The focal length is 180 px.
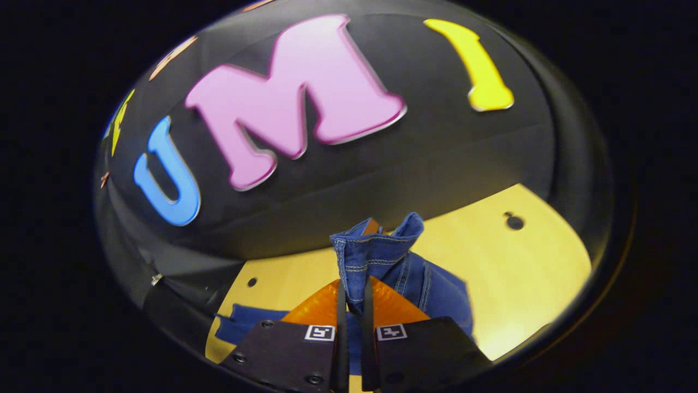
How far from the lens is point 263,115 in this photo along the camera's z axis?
27.1cm

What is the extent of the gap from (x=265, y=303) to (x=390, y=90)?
67.0 centimetres

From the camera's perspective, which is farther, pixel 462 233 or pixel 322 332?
pixel 462 233

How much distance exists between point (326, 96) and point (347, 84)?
4.5cm

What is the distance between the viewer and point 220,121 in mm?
262

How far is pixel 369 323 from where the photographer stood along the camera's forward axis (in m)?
0.068

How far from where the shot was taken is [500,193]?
1.324ft

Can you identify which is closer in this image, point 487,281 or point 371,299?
point 371,299

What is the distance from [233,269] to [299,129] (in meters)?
0.663

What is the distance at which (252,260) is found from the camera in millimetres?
567

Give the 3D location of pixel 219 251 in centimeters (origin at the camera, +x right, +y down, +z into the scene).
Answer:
(-46.4, 20.4, 47.1)

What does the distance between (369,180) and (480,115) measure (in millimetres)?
328

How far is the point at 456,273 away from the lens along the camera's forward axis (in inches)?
11.21

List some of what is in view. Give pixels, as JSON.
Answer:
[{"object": "waist", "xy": [375, 245]}]

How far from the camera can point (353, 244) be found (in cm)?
11.7

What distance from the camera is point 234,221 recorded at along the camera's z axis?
0.399m

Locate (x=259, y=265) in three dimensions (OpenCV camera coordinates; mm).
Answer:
(-331, 265, 539)

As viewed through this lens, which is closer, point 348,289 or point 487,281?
point 348,289
